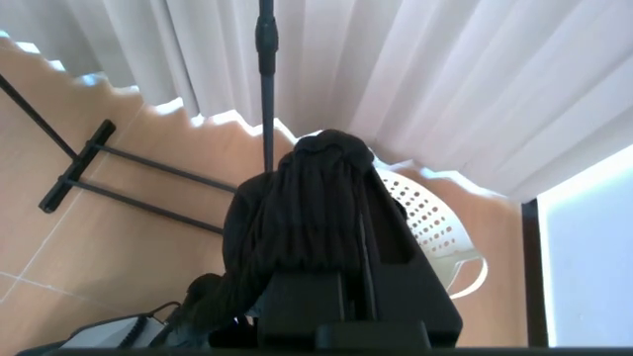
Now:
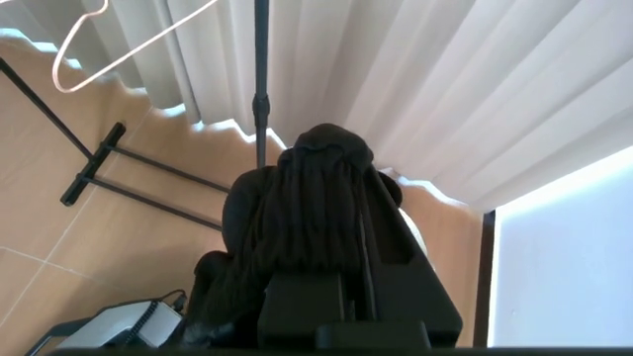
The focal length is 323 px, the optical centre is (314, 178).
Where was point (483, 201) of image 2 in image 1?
[518, 190]
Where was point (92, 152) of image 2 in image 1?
[77, 152]
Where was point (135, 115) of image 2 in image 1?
[126, 113]
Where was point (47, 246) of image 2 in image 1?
[23, 260]
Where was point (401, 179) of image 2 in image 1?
[424, 171]
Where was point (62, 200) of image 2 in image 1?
[41, 206]
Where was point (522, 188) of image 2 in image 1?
[571, 167]
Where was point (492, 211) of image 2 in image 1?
[531, 200]
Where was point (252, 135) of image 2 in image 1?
[258, 126]
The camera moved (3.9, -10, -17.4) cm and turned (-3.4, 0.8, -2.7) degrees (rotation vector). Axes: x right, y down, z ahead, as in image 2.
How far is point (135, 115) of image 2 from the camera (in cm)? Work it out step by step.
In image 1: (126, 113)
Lens distortion: small
With the camera's turn undone = (126, 113) rotated by (3.4, -0.8, 2.7) degrees = (121, 83)
Parallax in y = 83 - 115 = -32 px
Pixels from centre = 83 - 178 = -95 px
Depth = (focal length · move down - pixels from centre · move ahead) / parallax = (323 · (-10) - (-95) · (-17.4)) / (-32) = (-3230 - 1653) / (-32) = -4883 / (-32) = 152.6 cm
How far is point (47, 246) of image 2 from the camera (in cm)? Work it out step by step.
In image 1: (23, 260)
Lens distortion: small
With the camera's turn undone = (23, 260) rotated by (3.4, -0.8, 2.7) degrees = (15, 227)
Parallax in x = 15 - 47 = -32 px
Pixels from centre = 15 - 314 = -299 px
Depth = (focal length · move right - pixels from centre · move ahead) / parallax = (323 · 3.9 - (-299) · (-17.4)) / (-32) = (1259.7 - 5202.6) / (-32) = -3942.9 / (-32) = 123.2 cm
